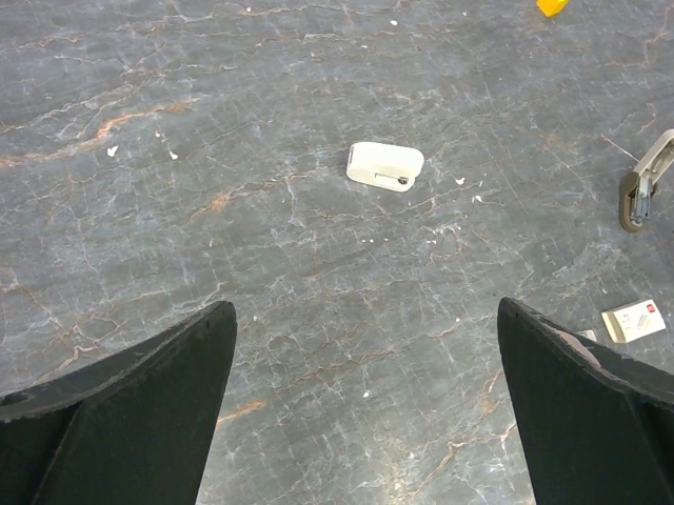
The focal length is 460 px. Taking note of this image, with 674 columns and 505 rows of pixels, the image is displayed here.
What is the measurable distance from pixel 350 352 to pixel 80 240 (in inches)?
8.86

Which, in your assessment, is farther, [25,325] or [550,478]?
[25,325]

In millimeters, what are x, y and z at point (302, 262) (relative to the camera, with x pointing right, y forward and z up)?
(-28, 388, -8)

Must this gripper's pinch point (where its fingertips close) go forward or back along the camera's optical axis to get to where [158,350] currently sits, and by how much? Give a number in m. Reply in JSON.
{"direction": "back", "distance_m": 0.047}

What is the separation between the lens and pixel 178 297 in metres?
0.359

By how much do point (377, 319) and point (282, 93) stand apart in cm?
23.4

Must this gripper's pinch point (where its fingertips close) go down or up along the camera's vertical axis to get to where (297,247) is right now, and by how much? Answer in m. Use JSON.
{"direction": "up", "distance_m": 0.023}

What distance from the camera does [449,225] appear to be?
0.429 m

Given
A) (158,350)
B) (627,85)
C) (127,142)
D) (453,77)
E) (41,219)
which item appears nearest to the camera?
(158,350)

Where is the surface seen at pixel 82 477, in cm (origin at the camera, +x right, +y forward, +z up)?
(-3.9, 7.2, -3.5)

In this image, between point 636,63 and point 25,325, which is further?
point 636,63

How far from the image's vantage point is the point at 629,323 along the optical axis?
0.412 metres

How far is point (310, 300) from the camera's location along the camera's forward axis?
37.8 centimetres

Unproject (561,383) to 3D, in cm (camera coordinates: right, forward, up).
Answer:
(4.9, 9.6, -2.9)

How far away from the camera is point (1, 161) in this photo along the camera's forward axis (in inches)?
14.52

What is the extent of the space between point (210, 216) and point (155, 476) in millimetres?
307

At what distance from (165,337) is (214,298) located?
10.16 inches

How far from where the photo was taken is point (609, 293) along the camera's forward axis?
439mm

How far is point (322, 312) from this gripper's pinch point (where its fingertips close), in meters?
0.230

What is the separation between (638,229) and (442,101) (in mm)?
255

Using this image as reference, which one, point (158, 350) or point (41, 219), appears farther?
point (41, 219)

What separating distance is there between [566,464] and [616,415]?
0.088 ft

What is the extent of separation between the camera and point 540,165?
0.477 m

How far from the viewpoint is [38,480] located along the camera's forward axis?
0.209 feet

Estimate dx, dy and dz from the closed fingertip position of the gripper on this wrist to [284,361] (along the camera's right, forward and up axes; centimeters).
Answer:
(-4.9, 20.9, -6.6)

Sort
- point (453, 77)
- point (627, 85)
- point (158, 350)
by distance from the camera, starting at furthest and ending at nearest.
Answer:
point (627, 85)
point (453, 77)
point (158, 350)

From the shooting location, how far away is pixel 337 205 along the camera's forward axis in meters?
0.412
